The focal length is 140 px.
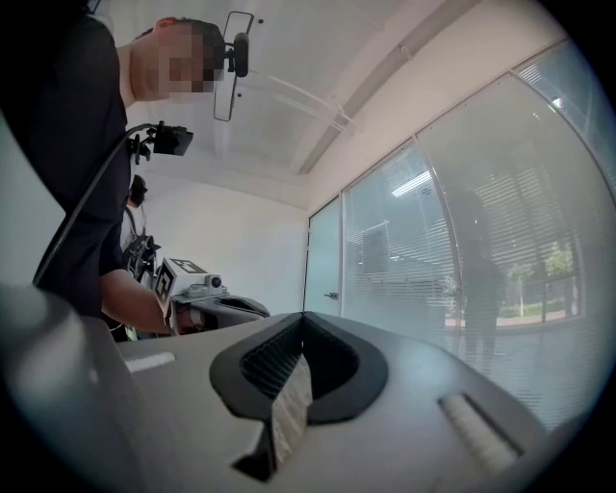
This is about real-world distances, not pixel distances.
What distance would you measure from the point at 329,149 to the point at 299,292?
7.493 feet

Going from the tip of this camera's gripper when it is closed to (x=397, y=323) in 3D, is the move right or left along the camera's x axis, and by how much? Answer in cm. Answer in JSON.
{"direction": "right", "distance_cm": 62.6}

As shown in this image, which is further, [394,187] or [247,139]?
[247,139]

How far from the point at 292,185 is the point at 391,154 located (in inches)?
68.74

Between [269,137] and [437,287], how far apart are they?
2.652 metres

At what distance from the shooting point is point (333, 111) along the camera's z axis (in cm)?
147.7

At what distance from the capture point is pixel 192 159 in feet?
6.147

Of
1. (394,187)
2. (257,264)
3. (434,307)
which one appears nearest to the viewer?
(434,307)

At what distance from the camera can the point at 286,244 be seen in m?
2.172

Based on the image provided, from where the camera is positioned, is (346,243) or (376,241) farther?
(346,243)

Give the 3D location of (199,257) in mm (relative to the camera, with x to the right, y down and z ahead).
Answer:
(-1379, 219, 1663)

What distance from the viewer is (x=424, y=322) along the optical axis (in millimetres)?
656

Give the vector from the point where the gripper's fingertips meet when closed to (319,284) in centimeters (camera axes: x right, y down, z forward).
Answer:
(17.6, 49.0, 166.1)

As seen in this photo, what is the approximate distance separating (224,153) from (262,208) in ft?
3.757

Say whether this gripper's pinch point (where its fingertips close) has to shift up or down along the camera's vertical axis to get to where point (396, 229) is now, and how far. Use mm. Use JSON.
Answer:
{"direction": "up", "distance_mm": 137}

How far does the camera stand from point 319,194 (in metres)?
2.196

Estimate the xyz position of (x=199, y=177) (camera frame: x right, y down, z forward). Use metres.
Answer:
(-1.632, -0.976, 1.869)

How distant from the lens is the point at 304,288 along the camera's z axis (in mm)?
2099

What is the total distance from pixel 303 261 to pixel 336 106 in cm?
217.3

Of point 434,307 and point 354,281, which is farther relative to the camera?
point 354,281

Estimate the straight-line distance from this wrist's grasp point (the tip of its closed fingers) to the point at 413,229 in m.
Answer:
1.065

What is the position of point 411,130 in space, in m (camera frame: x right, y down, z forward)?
(0.878, -0.914, 0.878)

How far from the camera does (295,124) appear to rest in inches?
70.31

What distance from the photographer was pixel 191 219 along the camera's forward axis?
67.21 inches

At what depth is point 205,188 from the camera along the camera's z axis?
1871 mm

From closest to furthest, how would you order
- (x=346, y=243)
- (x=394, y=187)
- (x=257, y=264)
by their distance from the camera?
(x=394, y=187) → (x=346, y=243) → (x=257, y=264)

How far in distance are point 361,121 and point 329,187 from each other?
3.184 ft
